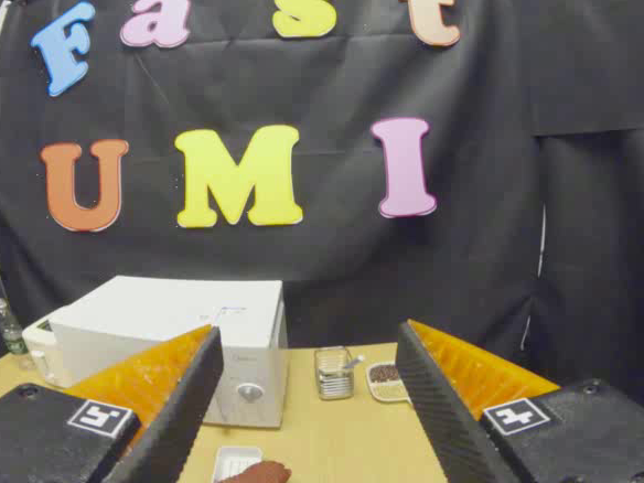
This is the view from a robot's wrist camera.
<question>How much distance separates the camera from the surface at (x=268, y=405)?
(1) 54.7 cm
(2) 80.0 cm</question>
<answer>1</answer>
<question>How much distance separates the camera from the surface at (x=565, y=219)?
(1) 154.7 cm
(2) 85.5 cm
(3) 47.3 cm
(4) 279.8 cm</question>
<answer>2</answer>
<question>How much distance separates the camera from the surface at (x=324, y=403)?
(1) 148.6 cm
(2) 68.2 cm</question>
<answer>2</answer>
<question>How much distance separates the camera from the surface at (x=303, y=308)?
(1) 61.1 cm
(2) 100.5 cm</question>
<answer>2</answer>
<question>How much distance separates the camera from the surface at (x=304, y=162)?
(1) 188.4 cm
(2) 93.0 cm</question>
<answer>2</answer>
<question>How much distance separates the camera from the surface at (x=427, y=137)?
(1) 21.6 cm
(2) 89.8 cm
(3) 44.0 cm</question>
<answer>2</answer>
